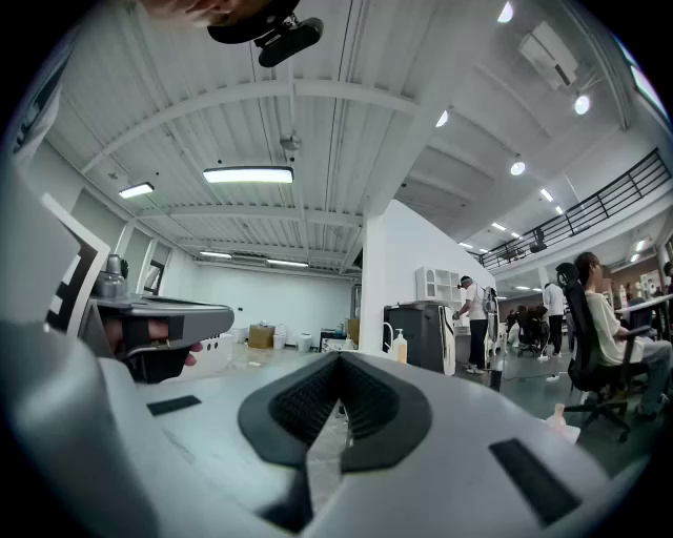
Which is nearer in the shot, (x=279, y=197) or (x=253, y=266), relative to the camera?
(x=279, y=197)

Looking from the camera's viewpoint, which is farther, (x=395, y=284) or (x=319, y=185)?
(x=395, y=284)

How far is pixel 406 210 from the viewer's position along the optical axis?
3.508 metres

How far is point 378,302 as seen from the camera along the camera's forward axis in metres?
1.902

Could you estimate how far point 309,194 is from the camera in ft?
7.342

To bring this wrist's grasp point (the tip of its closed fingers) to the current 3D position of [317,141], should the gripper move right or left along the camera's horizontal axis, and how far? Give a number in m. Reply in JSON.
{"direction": "left", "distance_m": 0.248}

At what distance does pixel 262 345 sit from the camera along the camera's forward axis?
4086 mm

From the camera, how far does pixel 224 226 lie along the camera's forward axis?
3140 millimetres

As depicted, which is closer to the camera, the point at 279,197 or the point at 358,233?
the point at 279,197

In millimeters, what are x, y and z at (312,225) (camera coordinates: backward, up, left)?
(-3070, 950, 563)

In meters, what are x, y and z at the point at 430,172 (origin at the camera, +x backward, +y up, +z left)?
(-4.816, 3.685, -3.292)

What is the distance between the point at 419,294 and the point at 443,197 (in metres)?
5.400

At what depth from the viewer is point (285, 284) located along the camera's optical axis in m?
5.193

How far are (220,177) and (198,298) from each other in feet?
17.796

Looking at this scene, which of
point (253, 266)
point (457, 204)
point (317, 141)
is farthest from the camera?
point (457, 204)

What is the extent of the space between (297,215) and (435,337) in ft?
8.549

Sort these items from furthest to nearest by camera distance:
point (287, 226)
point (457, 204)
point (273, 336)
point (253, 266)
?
point (457, 204) > point (253, 266) > point (273, 336) > point (287, 226)

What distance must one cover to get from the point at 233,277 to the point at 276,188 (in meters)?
4.319

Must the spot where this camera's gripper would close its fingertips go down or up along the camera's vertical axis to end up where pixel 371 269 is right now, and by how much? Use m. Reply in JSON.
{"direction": "up", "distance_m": 0.094}

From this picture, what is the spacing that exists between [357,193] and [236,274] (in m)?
5.057

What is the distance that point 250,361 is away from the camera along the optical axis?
2.985m

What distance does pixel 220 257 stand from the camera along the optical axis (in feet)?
16.013

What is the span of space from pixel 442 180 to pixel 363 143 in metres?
5.537

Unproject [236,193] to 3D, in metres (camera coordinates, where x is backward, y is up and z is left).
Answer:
(-2.184, 1.307, 1.733)

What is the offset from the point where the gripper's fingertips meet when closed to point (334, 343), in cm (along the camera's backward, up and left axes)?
(-200.6, -93.2, 7.9)

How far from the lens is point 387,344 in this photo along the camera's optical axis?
1738mm

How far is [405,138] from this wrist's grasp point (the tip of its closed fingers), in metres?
1.677
